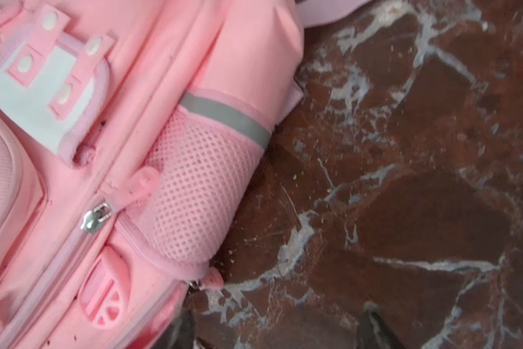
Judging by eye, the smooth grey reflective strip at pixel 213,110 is 15.3 cm from the camera.
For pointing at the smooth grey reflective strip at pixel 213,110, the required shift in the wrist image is up.
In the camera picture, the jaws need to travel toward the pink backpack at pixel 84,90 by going up.
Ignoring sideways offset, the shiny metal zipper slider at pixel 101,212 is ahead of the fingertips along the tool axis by 6.2 cm.
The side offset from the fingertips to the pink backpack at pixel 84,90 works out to 10.3 cm left.
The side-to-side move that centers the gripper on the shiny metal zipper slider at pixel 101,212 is 9.2 cm left.
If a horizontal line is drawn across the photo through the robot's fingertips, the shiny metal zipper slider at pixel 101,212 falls above it.
